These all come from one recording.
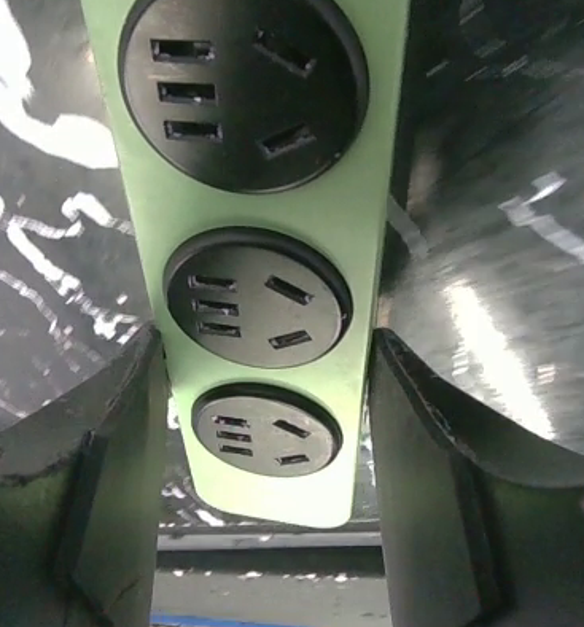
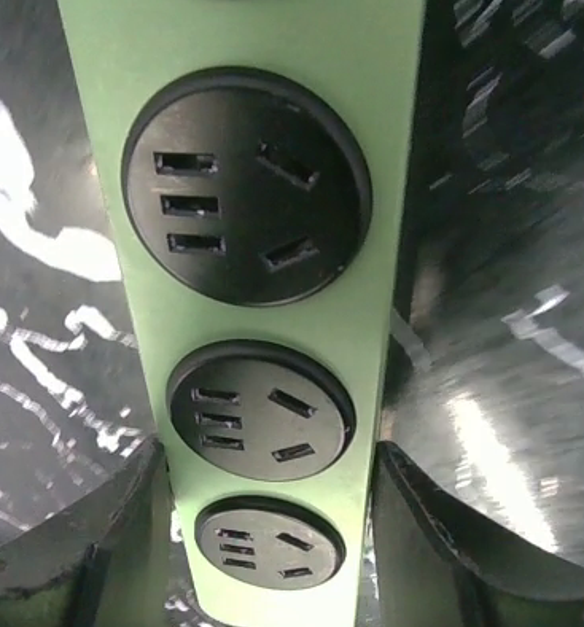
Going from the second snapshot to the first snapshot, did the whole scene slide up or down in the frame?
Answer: Up
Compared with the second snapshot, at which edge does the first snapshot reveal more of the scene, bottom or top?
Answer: Bottom
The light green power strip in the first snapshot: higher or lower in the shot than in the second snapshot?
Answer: Higher
